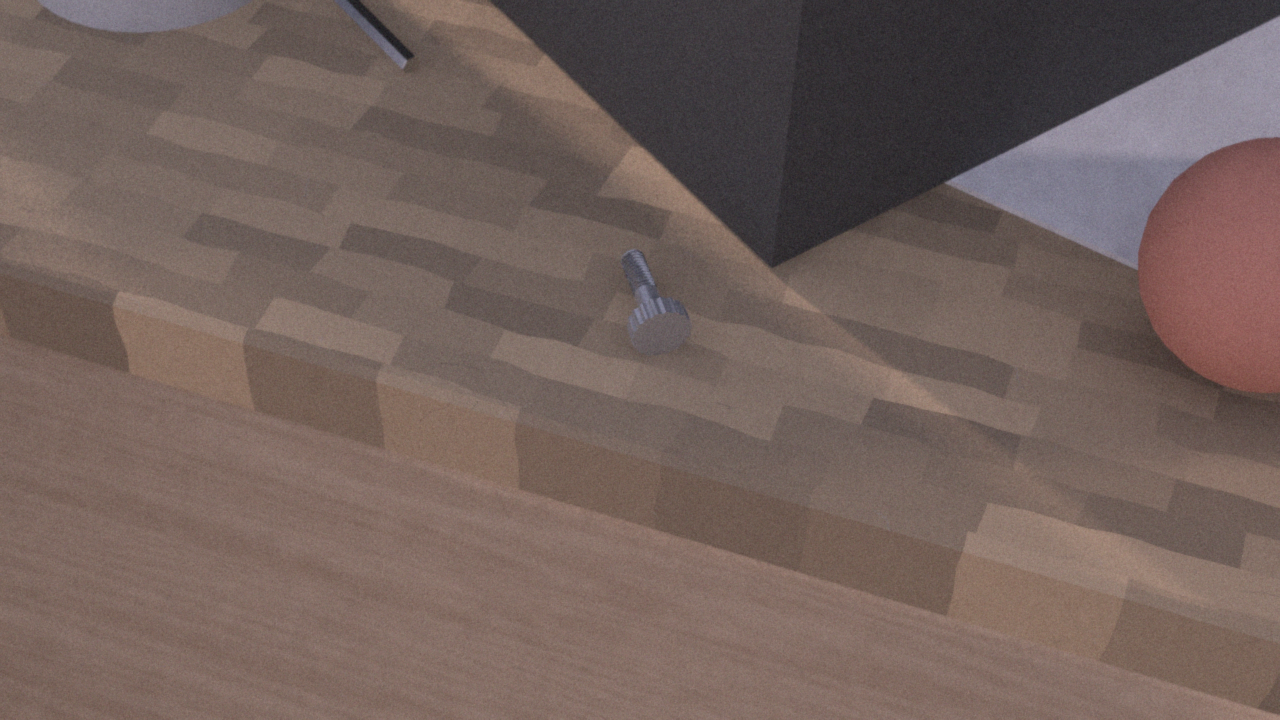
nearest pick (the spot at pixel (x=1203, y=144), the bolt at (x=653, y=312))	the bolt at (x=653, y=312)
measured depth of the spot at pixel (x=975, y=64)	42.8 centimeters
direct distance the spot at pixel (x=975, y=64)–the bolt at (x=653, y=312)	10.1 centimeters
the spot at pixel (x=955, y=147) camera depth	44.7 centimeters
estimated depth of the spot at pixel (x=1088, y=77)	46.4 centimeters
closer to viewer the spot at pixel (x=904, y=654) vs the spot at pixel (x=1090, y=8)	the spot at pixel (x=1090, y=8)
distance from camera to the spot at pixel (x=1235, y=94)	48.2 centimeters
